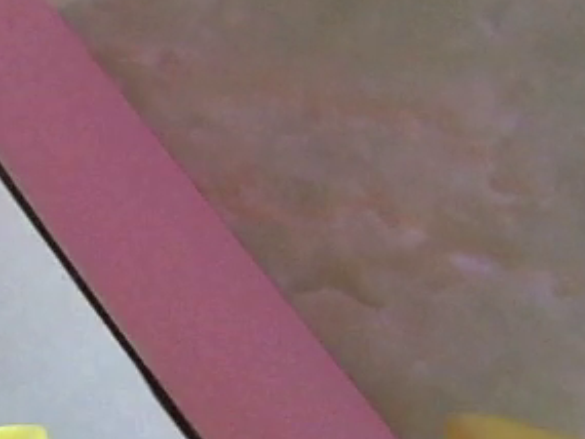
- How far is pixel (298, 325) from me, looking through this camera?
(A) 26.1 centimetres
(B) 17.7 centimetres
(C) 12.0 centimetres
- A
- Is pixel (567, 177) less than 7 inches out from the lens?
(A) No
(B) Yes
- A
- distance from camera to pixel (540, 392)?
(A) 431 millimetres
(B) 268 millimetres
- B
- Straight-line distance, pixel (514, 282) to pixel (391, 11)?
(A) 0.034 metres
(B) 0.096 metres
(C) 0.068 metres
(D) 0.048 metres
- B
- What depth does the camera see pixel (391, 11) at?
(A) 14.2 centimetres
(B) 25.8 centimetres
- B
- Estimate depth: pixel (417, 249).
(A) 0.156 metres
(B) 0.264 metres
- B
